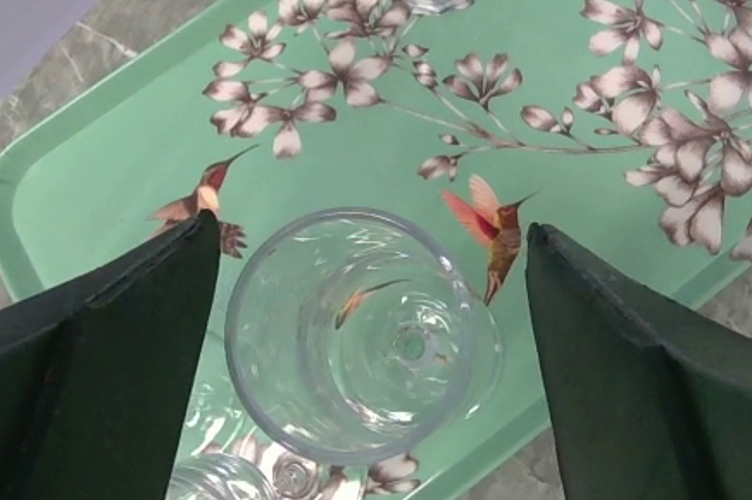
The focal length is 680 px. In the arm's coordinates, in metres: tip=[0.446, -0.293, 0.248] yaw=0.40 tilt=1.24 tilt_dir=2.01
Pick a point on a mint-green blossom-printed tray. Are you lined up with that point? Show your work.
Mint-green blossom-printed tray: pixel (109, 171)
Where the gripper would land if it went straight down: (437, 337)
Error right in the picture ≈ -0.198 m
Error up in the picture ≈ 0.097 m
Picture right, in the arm's axes = (cos(yaw), sin(yaw)) = (cos(0.40), sin(0.40)) = (0.921, 0.389)
Picture up, in the arm's axes = (-sin(yaw), cos(yaw)) = (-0.389, 0.921)
Move = error right × picture right + error up × picture up = -0.198 × (0.921, 0.389) + 0.097 × (-0.389, 0.921) = (-0.220, 0.012) m
Goal = tip + move = (0.446, -0.293) + (-0.220, 0.012) = (0.226, -0.281) m
Length of the move = √((-0.220)² + 0.012²) = 0.220 m
Lined up (within 0.02 m)? 0.220 ≥ 0.02, so no
